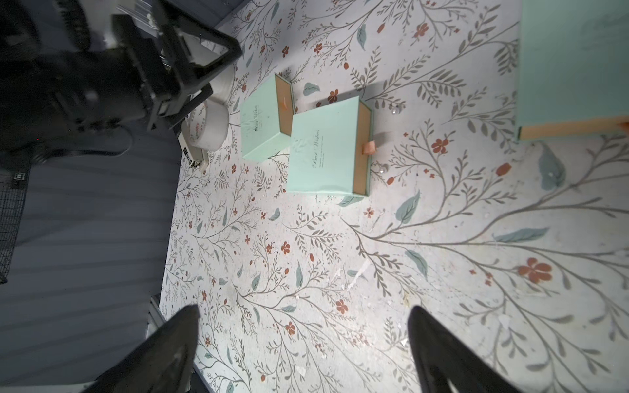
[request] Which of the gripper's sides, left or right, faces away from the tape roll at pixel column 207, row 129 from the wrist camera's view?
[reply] right
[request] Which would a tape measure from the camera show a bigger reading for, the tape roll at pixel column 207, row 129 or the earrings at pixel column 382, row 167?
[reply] the tape roll
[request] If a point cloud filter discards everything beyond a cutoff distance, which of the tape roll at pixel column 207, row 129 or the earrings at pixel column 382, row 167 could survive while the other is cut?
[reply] the earrings
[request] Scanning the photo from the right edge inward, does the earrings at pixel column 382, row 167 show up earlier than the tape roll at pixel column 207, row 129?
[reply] yes
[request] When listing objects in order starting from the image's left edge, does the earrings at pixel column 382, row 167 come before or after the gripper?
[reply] after
